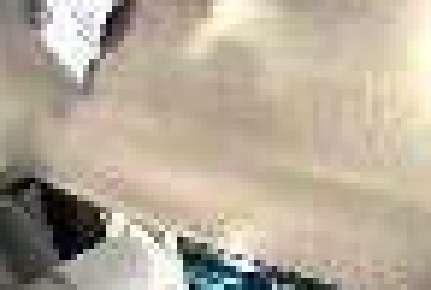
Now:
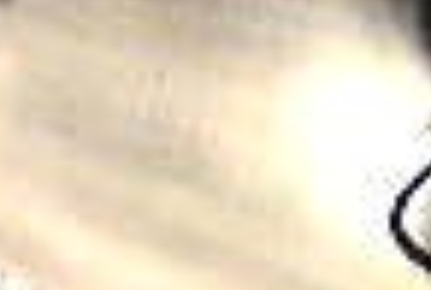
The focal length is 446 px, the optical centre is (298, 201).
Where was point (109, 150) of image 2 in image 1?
[195, 111]
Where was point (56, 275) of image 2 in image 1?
[171, 209]
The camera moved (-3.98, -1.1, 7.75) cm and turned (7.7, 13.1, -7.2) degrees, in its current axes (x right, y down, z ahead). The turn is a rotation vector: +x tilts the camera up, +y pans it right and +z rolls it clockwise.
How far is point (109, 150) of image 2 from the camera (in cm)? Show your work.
Match in image 1: (195, 111)
Lens distortion: too large to triangulate
Depth ~ 21.8 cm
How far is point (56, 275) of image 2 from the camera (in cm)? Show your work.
Match in image 1: (171, 209)
Lens distortion: too large to triangulate
Depth ~ 25.6 cm
